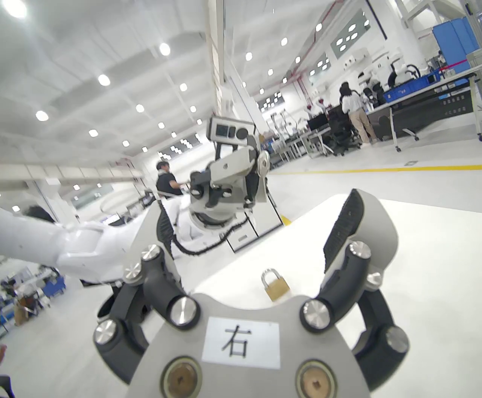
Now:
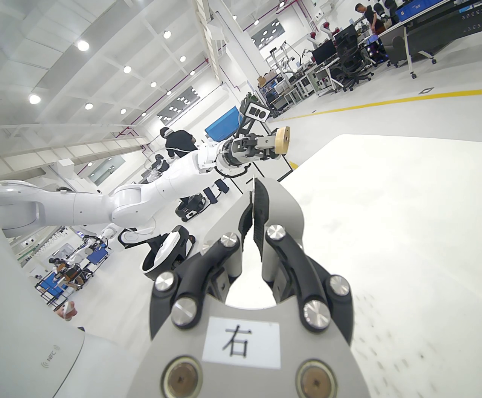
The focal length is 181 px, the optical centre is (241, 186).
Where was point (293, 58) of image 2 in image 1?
[290, 124]
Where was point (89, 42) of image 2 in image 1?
[111, 78]
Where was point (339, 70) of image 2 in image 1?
[329, 138]
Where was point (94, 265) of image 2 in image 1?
[47, 299]
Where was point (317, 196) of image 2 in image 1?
[316, 256]
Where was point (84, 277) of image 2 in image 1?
[32, 311]
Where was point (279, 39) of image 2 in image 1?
[279, 107]
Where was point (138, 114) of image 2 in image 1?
[139, 148]
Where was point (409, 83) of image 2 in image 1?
[394, 155]
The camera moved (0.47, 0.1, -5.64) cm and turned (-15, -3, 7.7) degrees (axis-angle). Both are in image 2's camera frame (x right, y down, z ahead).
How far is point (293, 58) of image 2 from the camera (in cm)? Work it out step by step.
In image 1: (290, 124)
Lens distortion: small
Without the rotation = (290, 124) rotated by (15, 3, -7.7) degrees = (295, 55)
Disparity in y = 55 - 58 = -3 px, too small to triangulate
Estimated depth: about 571.3 cm
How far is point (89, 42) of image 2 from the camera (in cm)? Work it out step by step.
In image 1: (111, 78)
Lens distortion: too large to triangulate
Estimated depth: about 302.9 cm
